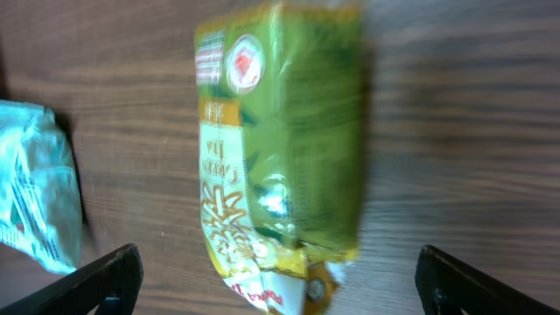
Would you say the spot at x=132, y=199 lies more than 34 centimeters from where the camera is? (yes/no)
no
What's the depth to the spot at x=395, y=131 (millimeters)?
It's roughly 126 millimeters from the lens.
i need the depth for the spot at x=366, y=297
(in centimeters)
Maybe 16.0 centimeters.
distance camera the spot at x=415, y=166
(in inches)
Roughly 5.0 inches.
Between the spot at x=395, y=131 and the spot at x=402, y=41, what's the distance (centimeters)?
I get 3.7 centimeters.
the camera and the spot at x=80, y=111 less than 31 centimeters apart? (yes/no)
yes
